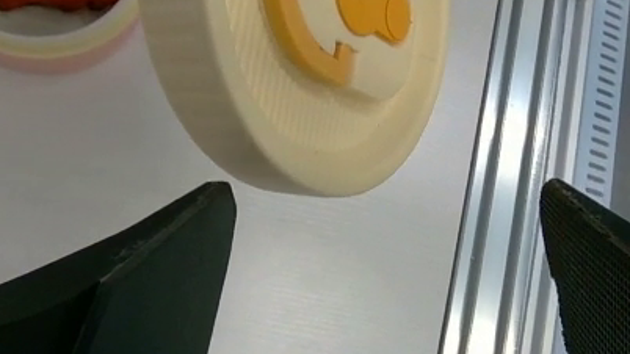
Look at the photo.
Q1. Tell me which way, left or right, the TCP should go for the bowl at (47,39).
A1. left

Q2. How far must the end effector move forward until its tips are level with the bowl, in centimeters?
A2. about 15.5cm

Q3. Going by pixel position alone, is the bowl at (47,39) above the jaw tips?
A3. yes

